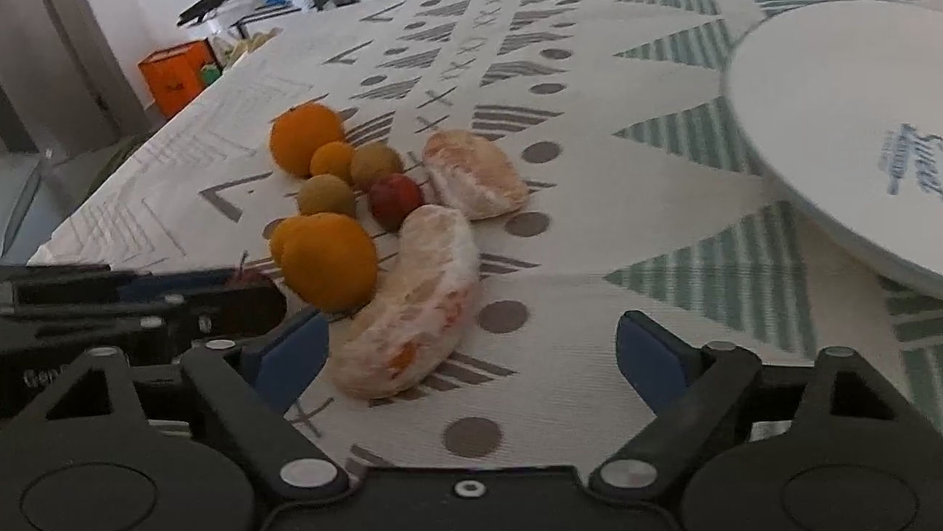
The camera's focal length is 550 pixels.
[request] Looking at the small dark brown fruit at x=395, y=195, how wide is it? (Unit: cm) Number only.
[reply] 2.4
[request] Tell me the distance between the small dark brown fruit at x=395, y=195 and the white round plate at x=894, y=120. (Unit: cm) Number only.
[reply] 24.3
